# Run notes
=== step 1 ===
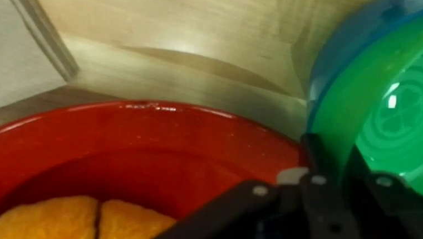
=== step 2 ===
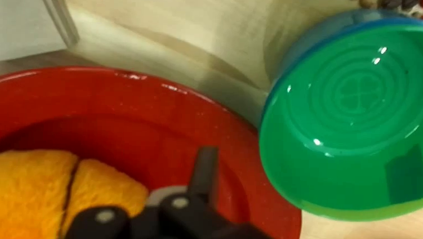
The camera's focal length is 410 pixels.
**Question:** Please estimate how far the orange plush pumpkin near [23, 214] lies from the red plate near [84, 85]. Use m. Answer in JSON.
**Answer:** {"estimate_m": 0.067}

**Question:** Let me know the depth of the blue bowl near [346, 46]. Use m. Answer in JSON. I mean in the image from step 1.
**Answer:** {"estimate_m": 0.157}

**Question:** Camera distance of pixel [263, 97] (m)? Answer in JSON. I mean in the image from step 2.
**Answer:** {"estimate_m": 0.245}

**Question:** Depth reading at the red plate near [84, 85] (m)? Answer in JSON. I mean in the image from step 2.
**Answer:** {"estimate_m": 0.219}

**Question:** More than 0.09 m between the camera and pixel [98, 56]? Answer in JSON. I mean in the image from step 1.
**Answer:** {"estimate": true}

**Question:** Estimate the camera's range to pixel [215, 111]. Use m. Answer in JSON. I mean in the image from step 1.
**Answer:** {"estimate_m": 0.187}

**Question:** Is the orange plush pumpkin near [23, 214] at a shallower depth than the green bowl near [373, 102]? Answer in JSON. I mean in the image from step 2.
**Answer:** {"estimate": true}

